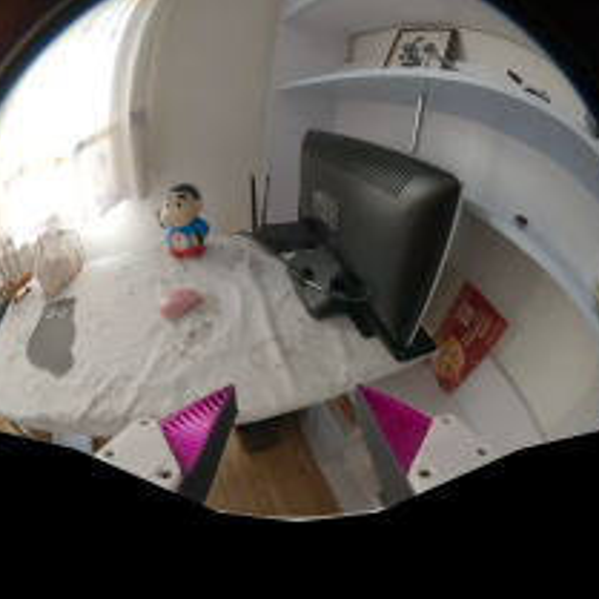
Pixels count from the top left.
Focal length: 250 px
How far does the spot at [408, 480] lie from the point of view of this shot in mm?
62 mm.
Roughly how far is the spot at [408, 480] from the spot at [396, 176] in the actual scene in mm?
354 mm.
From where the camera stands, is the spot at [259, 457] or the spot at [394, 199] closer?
The spot at [394, 199].
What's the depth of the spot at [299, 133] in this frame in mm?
835 mm.
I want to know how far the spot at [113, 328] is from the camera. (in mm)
469 mm.
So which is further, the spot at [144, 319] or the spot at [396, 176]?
The spot at [144, 319].
